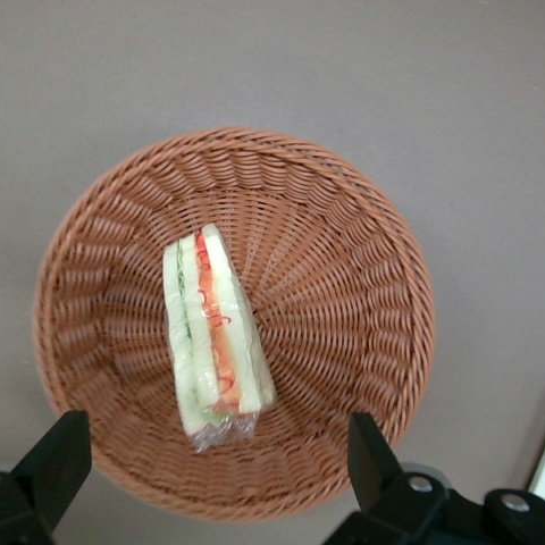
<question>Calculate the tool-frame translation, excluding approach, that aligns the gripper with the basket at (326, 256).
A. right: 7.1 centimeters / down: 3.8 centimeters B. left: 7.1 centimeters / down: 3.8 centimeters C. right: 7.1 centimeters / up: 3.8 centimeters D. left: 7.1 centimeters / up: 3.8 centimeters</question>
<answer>C</answer>
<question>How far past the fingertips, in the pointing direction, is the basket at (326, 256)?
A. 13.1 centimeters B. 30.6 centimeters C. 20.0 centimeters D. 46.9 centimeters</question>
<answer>C</answer>
